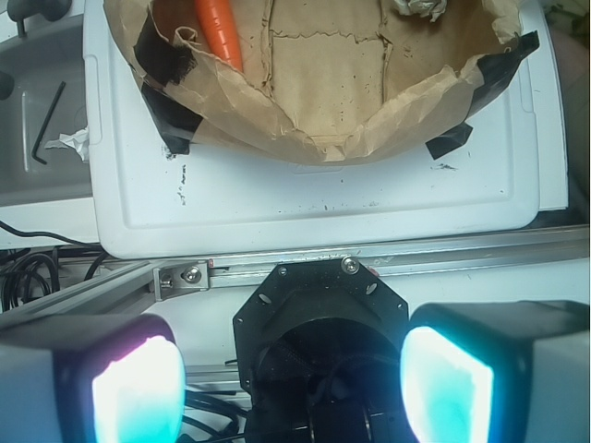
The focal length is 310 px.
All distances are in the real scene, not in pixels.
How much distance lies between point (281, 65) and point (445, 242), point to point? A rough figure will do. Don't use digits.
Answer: twenty-two centimetres
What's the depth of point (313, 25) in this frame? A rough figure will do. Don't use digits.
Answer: twenty-seven centimetres
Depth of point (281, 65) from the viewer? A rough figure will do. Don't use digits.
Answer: twenty-seven centimetres
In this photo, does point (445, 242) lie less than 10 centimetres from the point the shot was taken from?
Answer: nope
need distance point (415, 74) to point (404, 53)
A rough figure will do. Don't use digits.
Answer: two centimetres
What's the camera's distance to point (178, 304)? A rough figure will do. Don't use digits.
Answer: twenty-nine centimetres
